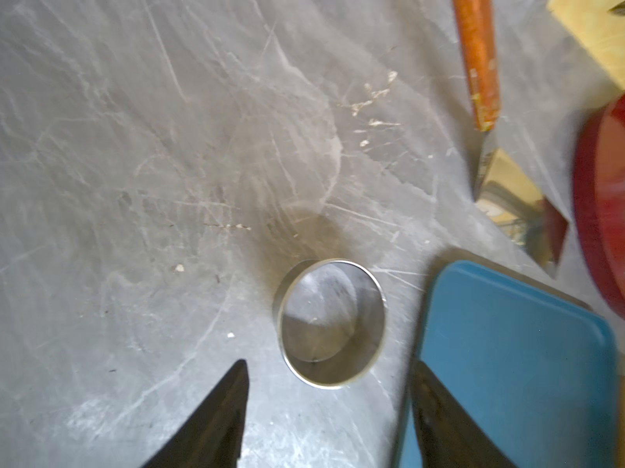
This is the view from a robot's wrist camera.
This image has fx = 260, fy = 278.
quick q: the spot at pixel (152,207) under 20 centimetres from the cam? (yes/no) yes
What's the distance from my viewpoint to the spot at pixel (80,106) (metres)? approx. 0.154 metres
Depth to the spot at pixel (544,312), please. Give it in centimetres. approx. 25.9 centimetres
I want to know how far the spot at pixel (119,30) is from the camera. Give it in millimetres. approx. 162 millimetres
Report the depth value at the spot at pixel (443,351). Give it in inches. approx. 8.5 inches
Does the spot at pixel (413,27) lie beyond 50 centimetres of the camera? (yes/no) no
